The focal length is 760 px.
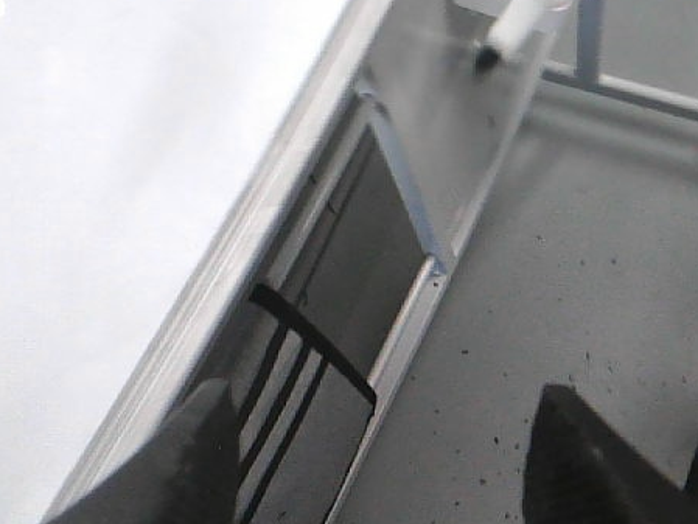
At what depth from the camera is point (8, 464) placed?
271 mm

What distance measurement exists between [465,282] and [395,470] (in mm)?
286

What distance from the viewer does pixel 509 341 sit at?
1090 millimetres

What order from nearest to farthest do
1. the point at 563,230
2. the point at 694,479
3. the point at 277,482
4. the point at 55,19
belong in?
1. the point at 55,19
2. the point at 277,482
3. the point at 694,479
4. the point at 563,230

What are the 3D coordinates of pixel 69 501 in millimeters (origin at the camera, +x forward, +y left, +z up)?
(284, 99, -84)

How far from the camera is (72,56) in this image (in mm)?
271

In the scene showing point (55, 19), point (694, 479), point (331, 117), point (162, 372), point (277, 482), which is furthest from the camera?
point (694, 479)

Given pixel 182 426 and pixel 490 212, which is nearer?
pixel 182 426

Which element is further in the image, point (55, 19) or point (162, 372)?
point (162, 372)

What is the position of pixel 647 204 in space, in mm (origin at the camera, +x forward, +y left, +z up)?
(1113, -441, 85)

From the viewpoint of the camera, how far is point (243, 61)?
30.8 cm

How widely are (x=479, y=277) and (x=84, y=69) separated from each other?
91.4 cm

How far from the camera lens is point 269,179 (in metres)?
0.317

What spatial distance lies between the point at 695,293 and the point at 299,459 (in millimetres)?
733

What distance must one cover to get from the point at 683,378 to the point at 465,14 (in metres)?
0.671

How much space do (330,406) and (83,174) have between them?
31.8 centimetres

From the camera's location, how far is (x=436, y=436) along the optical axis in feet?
3.501

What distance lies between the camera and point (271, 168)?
318mm

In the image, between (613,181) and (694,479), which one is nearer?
(694,479)

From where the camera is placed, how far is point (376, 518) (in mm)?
1043

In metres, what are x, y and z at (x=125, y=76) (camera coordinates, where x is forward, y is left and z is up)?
(0.281, 0.081, 0.068)

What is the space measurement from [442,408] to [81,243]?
85.8cm

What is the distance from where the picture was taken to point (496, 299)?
3.667 feet
